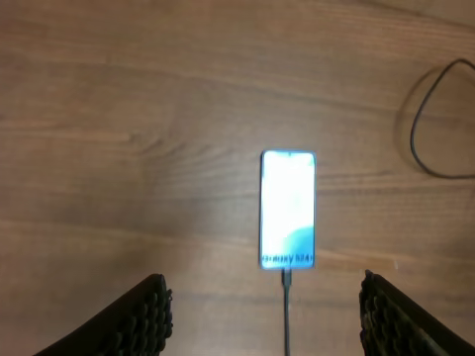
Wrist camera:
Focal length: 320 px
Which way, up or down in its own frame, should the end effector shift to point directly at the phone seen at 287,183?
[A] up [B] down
B
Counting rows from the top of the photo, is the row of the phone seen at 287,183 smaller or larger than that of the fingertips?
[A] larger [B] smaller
B
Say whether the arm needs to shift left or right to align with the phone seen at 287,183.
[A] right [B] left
A
